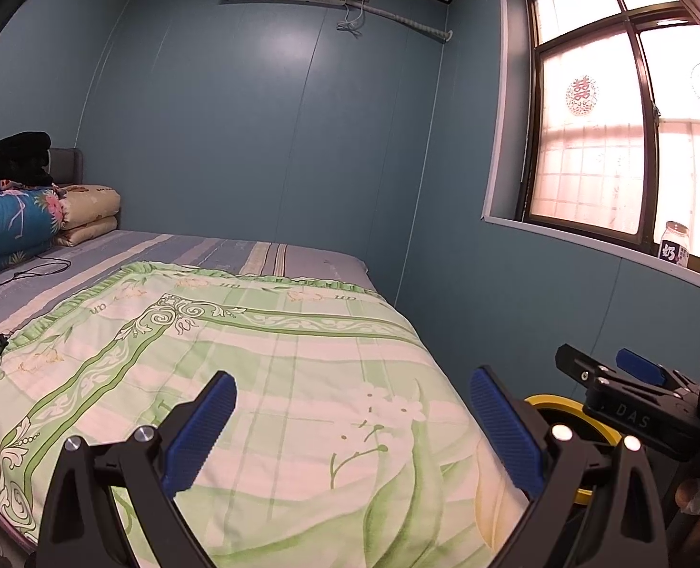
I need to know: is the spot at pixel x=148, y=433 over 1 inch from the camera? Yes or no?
Yes
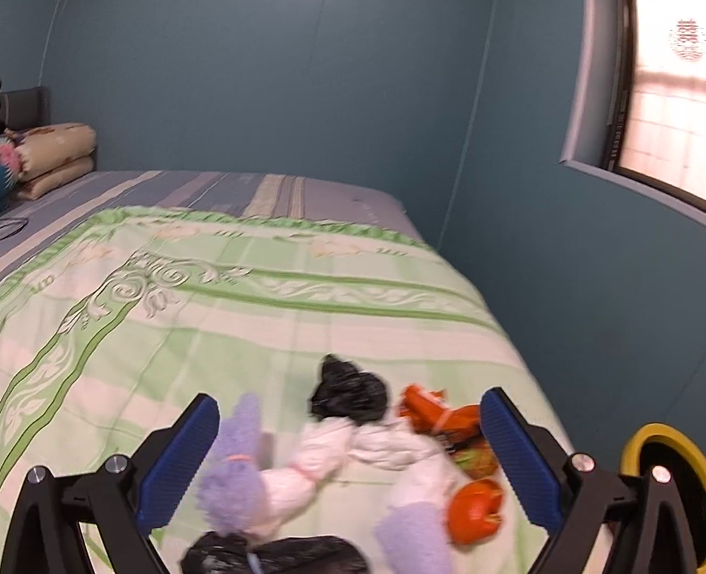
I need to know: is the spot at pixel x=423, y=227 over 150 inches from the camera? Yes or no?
No
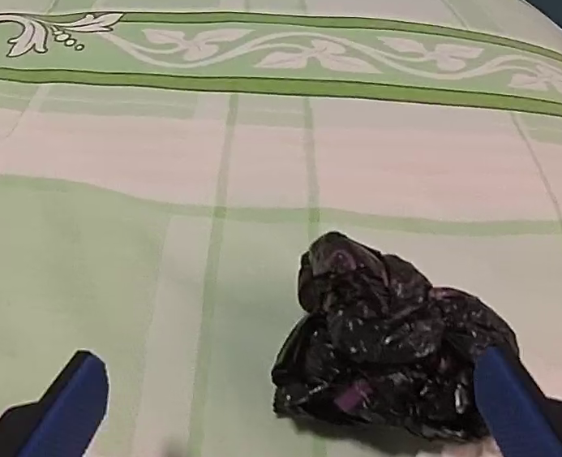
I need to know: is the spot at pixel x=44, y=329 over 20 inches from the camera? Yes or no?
No
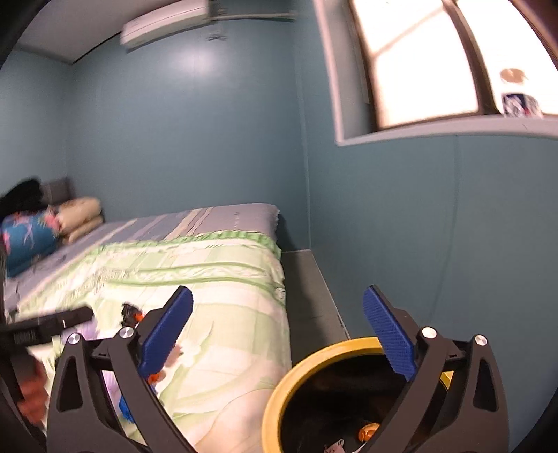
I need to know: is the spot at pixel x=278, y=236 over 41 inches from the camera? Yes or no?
Yes
